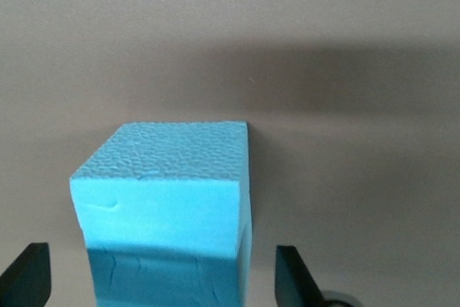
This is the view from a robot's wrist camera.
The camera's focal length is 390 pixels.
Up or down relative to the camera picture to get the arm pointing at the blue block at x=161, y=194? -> up
